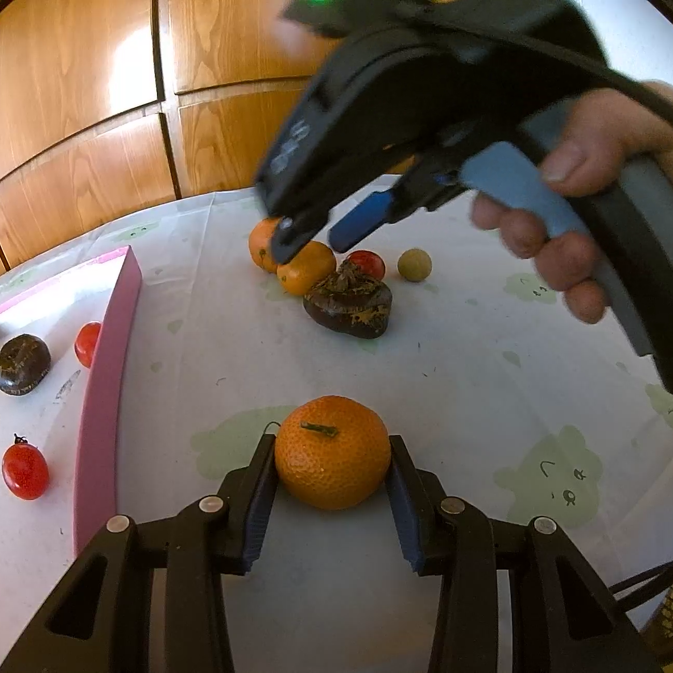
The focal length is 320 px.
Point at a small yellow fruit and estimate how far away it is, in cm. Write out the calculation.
Position in the image: (414, 265)
Endpoints: (403, 253), (427, 277)
Size in the image = √((427 - 403)² + (277 - 253)²) = 34 px
Physical size ≈ 2.4 cm
Depth = focal length × physical size / size in the image = 320 × 2.4 / 34 = 22.6 cm
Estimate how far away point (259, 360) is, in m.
0.16
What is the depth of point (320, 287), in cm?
17.4
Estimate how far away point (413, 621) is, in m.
0.08
